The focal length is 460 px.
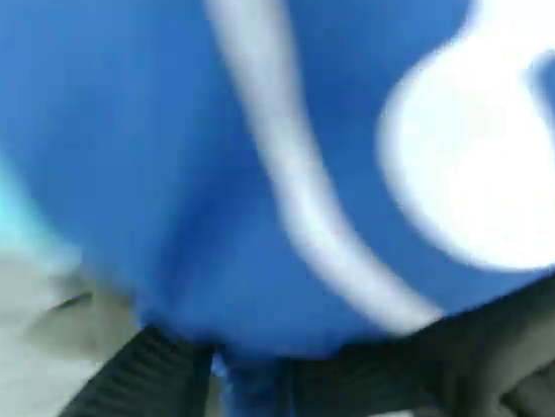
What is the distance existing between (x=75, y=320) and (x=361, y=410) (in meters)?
0.107

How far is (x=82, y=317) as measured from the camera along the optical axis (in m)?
0.150

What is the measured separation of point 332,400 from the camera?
0.282ft

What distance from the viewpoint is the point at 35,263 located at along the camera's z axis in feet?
0.508

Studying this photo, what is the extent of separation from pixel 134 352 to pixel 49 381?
0.088 meters

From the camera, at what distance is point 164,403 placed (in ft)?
0.279

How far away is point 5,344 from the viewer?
161 millimetres

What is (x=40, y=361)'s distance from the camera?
0.530ft

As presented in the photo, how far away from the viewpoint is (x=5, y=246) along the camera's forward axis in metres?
0.154

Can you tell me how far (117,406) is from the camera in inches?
3.27

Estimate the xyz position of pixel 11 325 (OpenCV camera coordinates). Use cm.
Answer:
(-9.3, 4.1, 16.0)

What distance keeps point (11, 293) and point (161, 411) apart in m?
0.103

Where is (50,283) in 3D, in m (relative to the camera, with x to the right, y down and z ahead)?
(-0.078, 0.026, 0.156)

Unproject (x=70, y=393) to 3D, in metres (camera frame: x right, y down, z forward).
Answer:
(-0.075, 0.066, 0.164)

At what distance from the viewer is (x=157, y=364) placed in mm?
95
